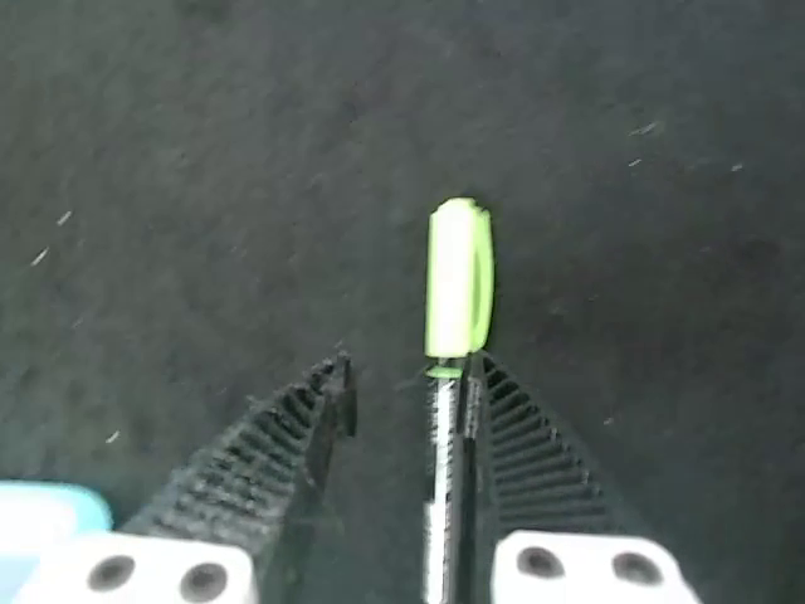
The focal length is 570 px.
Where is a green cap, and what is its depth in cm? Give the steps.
Location: (458, 276)
Endpoints: (426, 277), (493, 280)
Span in the image = √((493 - 426)² + (280 - 277)²) = 67 px
Physical span ≈ 1.9 cm
Distance = focal length × physical span / span in the image = 570 × 1.9 / 67 = 16.2 cm
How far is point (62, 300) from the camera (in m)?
0.170
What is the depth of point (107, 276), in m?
0.168
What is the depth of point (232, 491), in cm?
9.0
